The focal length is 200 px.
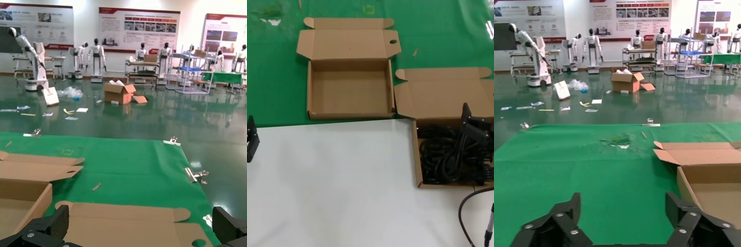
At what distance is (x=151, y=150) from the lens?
2.607 feet

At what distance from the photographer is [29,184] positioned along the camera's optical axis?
48.6cm

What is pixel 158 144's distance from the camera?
84.6cm

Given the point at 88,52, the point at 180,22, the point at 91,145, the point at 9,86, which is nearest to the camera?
the point at 91,145

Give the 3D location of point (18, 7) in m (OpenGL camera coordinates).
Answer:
(-3.363, 3.712, -6.487)

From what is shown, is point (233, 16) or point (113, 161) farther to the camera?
point (233, 16)

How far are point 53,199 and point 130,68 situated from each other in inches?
270.67

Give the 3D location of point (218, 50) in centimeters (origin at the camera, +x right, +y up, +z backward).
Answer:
(303.6, 231.8, -630.5)

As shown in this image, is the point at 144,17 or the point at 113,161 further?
the point at 144,17

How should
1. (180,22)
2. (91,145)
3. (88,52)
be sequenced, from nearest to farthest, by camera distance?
1. (91,145)
2. (180,22)
3. (88,52)

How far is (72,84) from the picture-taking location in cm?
664.7

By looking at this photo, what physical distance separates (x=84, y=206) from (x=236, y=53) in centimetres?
735.4

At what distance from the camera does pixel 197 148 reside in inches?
103.10

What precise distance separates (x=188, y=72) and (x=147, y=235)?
21.187ft

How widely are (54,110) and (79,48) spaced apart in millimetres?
3787

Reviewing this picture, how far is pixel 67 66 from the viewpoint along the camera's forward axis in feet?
23.356

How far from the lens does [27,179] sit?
1.604 feet

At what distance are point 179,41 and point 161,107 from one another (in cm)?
328.8

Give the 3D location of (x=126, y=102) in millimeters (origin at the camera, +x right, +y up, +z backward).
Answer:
(79, 475, -4619)

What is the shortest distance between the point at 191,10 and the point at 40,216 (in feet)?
23.974

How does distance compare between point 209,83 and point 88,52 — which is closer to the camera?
point 209,83

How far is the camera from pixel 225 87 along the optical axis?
7293 millimetres

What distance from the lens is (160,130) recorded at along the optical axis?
3.152m
